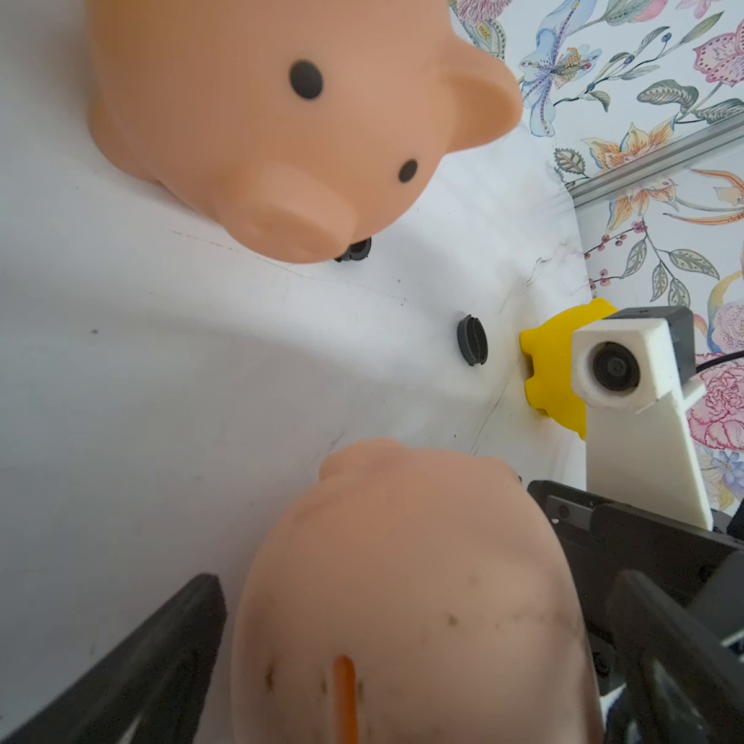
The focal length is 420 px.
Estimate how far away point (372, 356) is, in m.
0.216
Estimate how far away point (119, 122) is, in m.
0.105
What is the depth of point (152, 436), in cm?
12.4
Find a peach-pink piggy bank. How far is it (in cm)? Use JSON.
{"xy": [295, 112], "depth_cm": 9.4}
